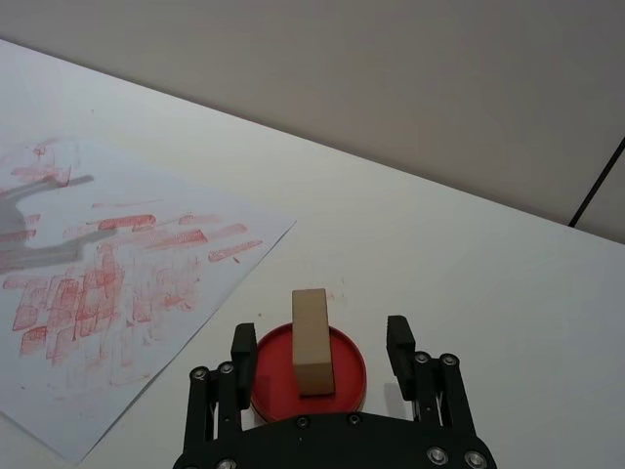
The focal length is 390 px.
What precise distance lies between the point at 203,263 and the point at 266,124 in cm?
23.4

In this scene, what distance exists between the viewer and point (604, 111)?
1.011 ft

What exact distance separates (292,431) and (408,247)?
0.693ft

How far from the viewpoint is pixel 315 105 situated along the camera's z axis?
0.409m

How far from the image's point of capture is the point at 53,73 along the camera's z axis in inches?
19.90

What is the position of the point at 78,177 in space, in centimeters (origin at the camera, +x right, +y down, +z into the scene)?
(-20.7, -5.0, 33.4)

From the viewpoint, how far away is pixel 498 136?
1.148 ft

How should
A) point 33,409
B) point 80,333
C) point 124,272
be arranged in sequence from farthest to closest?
point 124,272 → point 80,333 → point 33,409

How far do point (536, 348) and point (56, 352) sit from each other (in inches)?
11.03

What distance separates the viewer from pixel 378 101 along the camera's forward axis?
0.379 m

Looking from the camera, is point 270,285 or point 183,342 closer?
point 183,342

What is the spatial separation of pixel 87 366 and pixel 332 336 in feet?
0.435

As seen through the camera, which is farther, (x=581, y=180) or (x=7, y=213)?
(x=581, y=180)

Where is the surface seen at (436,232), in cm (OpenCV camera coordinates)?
(9.9, -0.2, 31.3)

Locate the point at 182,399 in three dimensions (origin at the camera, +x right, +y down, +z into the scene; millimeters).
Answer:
(-67, 83, 193)

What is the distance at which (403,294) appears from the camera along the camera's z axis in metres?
0.261

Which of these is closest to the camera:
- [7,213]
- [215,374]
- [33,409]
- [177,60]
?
[215,374]

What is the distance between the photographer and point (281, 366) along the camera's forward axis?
0.643 feet

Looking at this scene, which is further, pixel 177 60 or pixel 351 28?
pixel 177 60

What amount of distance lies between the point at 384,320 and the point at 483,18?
0.851ft

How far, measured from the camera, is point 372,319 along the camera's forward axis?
9.52 inches

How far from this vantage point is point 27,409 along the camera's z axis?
18.4cm

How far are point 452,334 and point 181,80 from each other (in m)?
0.425
